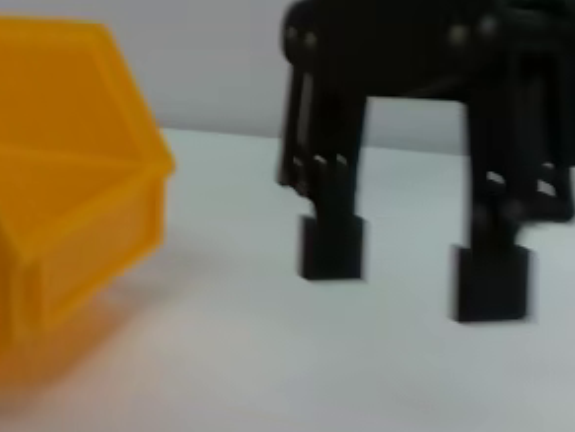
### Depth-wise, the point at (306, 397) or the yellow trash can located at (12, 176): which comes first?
the point at (306, 397)

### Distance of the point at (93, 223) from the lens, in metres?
0.448 m

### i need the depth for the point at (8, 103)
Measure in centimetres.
51.9 cm

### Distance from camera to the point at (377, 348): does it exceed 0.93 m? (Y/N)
N

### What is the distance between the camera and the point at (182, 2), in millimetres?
828 mm

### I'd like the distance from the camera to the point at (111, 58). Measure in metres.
0.505 m

